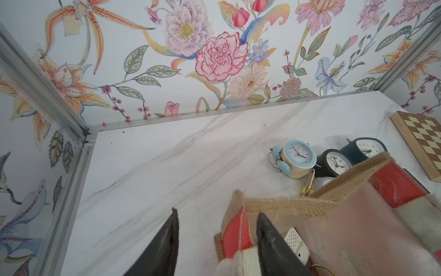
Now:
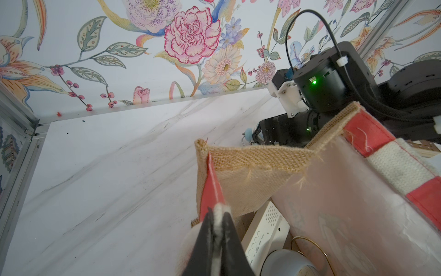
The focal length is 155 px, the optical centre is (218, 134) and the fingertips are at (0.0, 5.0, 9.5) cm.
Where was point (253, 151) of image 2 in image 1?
[282, 201]
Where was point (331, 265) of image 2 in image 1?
out of view
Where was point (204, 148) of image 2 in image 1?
[241, 199]
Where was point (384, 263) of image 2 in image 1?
out of view
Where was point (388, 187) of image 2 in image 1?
[416, 241]
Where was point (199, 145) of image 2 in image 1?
[237, 196]
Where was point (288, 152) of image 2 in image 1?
[313, 202]
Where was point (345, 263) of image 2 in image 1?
out of view
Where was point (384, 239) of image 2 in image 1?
out of view
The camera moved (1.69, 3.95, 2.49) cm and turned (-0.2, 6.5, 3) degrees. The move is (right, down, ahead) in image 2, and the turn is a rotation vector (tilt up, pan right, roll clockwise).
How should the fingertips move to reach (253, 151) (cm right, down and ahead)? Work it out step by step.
Same point in image 1: (282, 201)
Lens distortion: small, but non-square pixels can throw off triangulation
Estimated depth ≈ 10.7 cm
Right of the camera = (x - centre x) × depth / focal length = (253 - 218) × 10.7 / 155 = 2.4 cm
Down from the camera = (y - centre y) × depth / focal length = (151 - 134) × 10.7 / 155 = 1.2 cm
Offset = (right, down, depth) - fingertips = (2.4, 1.2, 10.7) - (0.0, 5.0, 9.5) = (2.4, -3.8, 1.2) cm
Between the fingers? no
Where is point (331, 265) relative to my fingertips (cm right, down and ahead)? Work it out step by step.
Same point in image 1: out of view, so can't triangulate
Estimated depth ≈ 22.6 cm
Right of the camera ≈ 16.6 cm
Down from the camera ≈ 18.0 cm
Offset = (right, down, depth) - fingertips = (16.6, 18.0, 22.6) - (0.0, 5.0, 9.5) = (16.6, 13.0, 13.1) cm
Between the fingers? no
